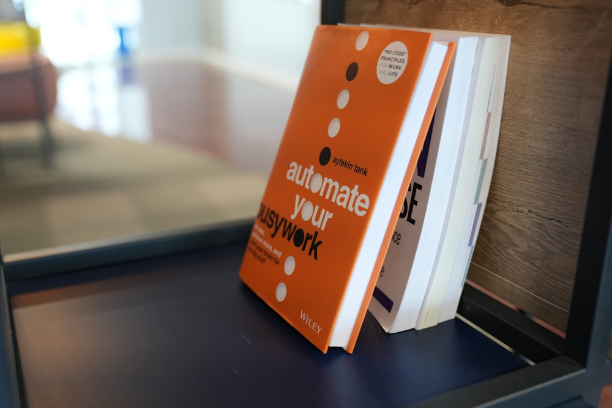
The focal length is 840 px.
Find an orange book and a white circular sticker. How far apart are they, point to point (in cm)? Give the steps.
Orange book: at (342, 177), depth ~ 60.5 cm
White circular sticker: at (391, 62), depth ~ 58.5 cm
Difference across the image ~ 8.7 cm
Depth difference = 60.5 - 58.5 = 2.0 cm
Distance = sqrt(difference across the image**2 + depth difference**2) = sqrt(8.7**2 + 2.0**2) = 8.9 cm
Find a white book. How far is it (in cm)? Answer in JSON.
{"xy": [425, 199], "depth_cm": 60.1}
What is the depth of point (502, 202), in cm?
62.5
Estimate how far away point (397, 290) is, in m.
0.62
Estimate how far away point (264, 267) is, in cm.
67.1
